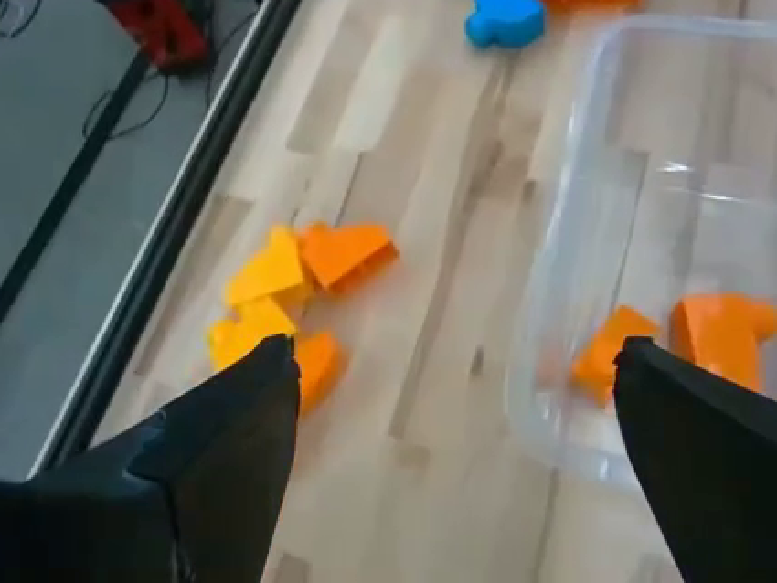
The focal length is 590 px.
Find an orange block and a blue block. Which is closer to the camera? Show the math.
Orange block: at (593, 370), depth ≈ 36.8 cm
Blue block: at (507, 19), depth ≈ 50.4 cm
Depths: 36.8 < 50.4
Answer: orange block
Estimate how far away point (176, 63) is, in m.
1.680
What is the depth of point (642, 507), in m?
0.374
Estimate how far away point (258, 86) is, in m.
0.571
